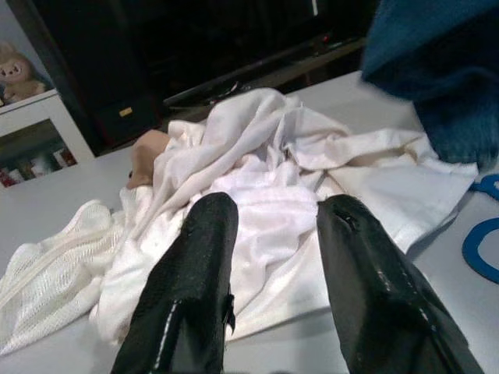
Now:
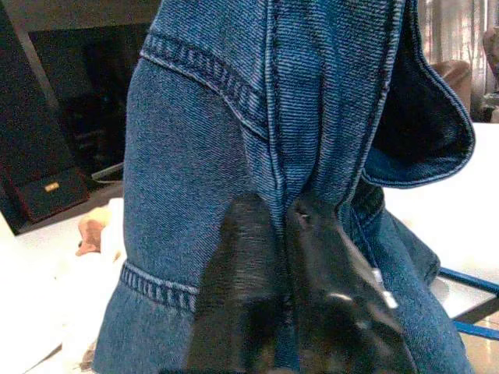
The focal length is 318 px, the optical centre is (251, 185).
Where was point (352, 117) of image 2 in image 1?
out of view
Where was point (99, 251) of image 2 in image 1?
[151, 183]
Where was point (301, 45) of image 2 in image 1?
out of view
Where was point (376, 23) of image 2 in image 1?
out of view
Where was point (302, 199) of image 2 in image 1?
moved
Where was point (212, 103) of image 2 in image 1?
out of view
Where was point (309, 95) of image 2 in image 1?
out of view
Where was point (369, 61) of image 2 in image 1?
out of view
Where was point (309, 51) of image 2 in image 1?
out of view
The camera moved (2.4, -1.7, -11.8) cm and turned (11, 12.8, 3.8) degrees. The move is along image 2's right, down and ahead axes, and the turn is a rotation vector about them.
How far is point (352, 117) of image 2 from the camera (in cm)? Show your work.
Same point in image 1: out of view, so can't triangulate
Depth by eye ≈ 9.0 cm
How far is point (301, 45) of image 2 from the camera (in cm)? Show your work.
Same point in image 1: out of view, so can't triangulate
Depth by eye ≈ 8.3 cm
